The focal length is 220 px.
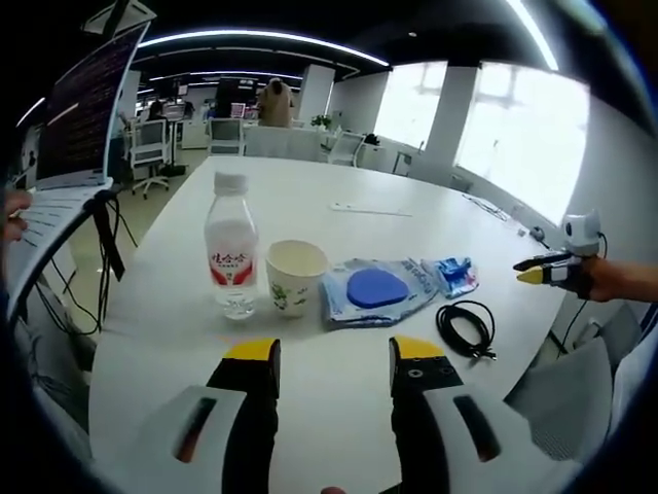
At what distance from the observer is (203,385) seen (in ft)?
0.514

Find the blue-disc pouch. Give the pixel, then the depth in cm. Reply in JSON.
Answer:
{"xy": [372, 290], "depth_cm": 32.9}

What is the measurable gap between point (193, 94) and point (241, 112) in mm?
3195

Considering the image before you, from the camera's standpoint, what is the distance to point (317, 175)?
86.5cm

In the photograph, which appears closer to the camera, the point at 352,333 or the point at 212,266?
the point at 212,266

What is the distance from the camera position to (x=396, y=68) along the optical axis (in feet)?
11.084

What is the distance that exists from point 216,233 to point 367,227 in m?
0.415

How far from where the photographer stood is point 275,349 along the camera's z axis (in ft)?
0.314

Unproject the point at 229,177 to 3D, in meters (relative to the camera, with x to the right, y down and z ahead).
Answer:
(-0.087, -0.056, 0.158)

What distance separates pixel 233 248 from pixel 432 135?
139.84 inches

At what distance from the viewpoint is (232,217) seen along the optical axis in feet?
0.576

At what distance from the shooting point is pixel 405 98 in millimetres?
3362

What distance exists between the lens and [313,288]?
244 millimetres

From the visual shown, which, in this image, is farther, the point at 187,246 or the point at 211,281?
the point at 187,246

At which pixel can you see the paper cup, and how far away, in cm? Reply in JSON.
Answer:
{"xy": [292, 276], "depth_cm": 22.0}

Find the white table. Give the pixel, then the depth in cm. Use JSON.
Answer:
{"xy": [433, 221], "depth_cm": 70.8}

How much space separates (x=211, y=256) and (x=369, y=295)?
22.6cm

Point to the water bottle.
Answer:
(231, 244)

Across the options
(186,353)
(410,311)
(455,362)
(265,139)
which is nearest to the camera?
(186,353)

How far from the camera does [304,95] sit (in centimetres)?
489.4

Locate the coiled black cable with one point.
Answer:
[465, 327]

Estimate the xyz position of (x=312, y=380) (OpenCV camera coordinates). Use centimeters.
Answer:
(-2.5, 14.3, 19.9)
